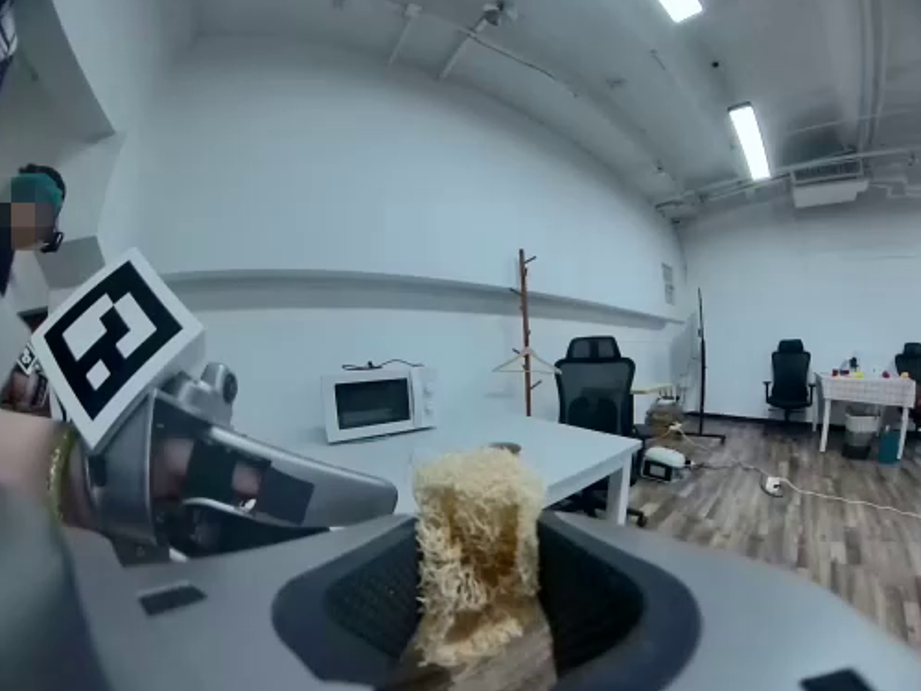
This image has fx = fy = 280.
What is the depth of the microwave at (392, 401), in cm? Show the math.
True size ≈ 39.4 cm
Edge pixels: (325, 408), (433, 398)
Apparent size = √((433 - 325)² + (408 - 398)²) = 108 px
Distance from the camera = focal length × true size / apparent size = 280 × 39.4 / 108 = 102.1 cm
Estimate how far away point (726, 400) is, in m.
3.157
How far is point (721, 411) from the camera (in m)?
3.222
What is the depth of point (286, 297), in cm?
114.9
